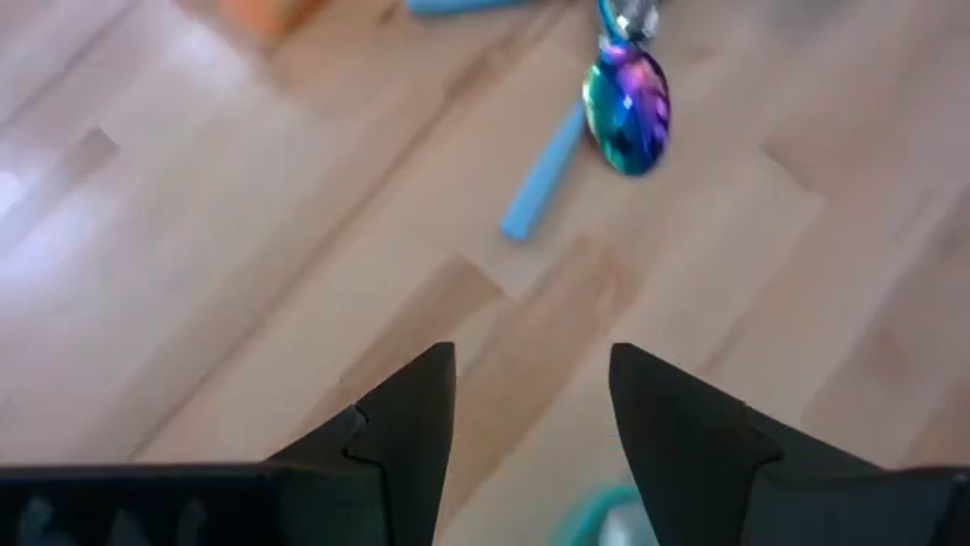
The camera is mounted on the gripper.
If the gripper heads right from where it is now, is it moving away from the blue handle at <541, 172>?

No.

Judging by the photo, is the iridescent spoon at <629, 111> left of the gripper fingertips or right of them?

right

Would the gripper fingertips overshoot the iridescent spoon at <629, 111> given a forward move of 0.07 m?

No.

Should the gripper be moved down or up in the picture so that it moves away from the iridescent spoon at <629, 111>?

down

